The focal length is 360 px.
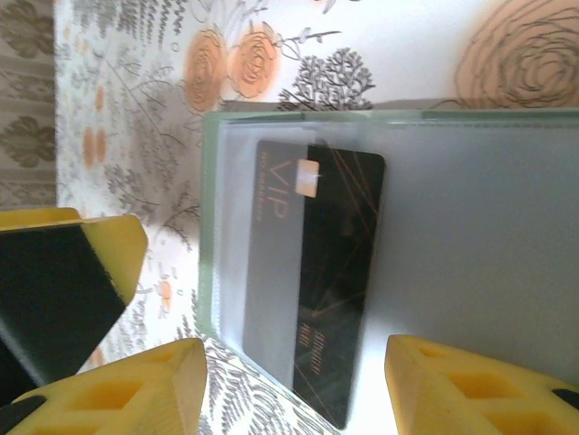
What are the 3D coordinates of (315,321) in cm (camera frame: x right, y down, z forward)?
(0.9, 3.6, 12.4)

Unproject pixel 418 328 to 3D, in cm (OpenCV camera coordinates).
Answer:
(3.5, 3.0, 9.6)

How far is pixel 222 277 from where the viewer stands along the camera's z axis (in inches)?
6.64

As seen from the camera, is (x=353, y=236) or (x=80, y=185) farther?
(x=80, y=185)

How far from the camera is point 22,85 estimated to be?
46.3 centimetres

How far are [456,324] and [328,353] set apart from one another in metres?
0.046

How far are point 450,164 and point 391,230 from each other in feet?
0.077

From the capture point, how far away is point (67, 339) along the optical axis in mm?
119

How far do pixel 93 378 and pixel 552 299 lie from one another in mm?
96

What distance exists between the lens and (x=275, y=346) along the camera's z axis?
0.462 ft

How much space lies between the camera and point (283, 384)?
141 mm

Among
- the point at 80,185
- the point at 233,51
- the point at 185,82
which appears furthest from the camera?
the point at 80,185

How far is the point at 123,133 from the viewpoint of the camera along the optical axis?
0.262 metres

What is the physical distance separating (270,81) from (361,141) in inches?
2.11

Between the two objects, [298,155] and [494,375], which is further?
[298,155]

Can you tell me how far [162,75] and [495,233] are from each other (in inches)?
7.81

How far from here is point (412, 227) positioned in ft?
0.315

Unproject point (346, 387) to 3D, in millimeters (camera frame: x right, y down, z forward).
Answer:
(18, 55, 116)

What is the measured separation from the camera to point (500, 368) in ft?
0.231

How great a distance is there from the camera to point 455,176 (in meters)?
0.088

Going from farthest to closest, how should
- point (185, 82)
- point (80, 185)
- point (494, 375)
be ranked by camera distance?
point (80, 185) → point (185, 82) → point (494, 375)

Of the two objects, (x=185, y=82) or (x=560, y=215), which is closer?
(x=560, y=215)

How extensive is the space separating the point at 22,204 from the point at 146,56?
1.287ft
